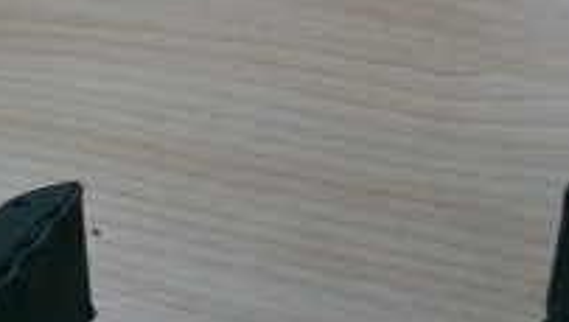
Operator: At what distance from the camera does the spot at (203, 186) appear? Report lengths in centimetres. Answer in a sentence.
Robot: The spot at (203, 186) has a depth from the camera of 15.6cm.
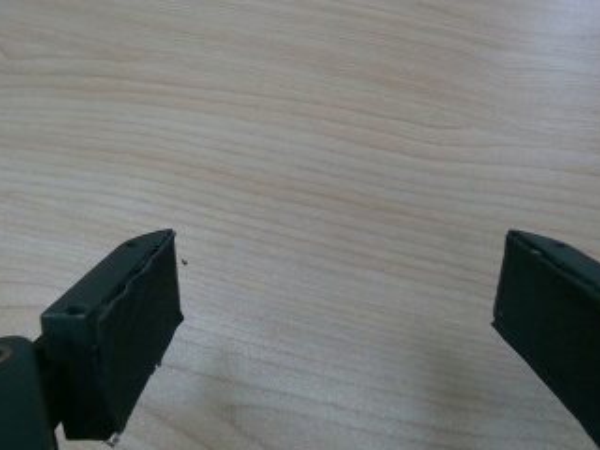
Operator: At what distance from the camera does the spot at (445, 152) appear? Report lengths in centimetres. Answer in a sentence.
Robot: The spot at (445, 152) has a depth from the camera of 15.9cm.
